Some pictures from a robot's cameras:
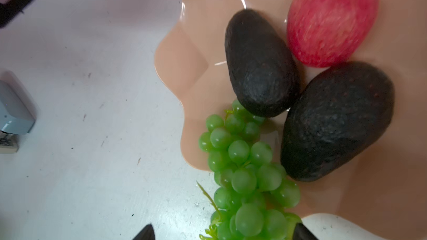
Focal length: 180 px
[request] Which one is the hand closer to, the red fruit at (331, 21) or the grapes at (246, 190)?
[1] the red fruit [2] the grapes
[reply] 2
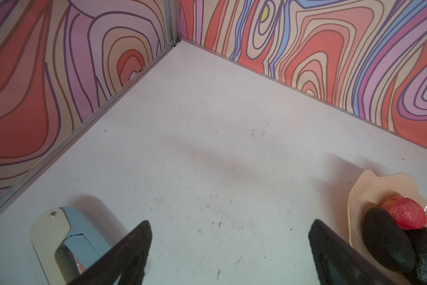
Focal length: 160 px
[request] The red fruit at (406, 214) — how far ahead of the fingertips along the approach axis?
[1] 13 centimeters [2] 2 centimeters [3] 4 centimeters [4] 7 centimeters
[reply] 1
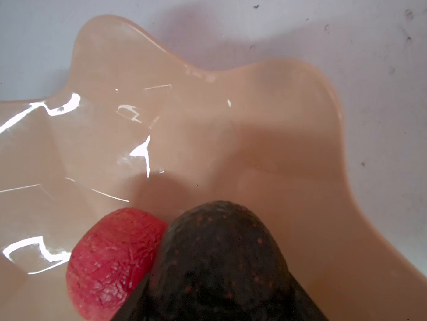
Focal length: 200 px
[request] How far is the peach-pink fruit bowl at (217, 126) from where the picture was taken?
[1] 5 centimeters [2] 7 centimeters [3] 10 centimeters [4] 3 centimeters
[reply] 3
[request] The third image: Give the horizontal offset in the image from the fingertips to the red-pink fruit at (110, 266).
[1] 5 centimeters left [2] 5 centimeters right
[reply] 1
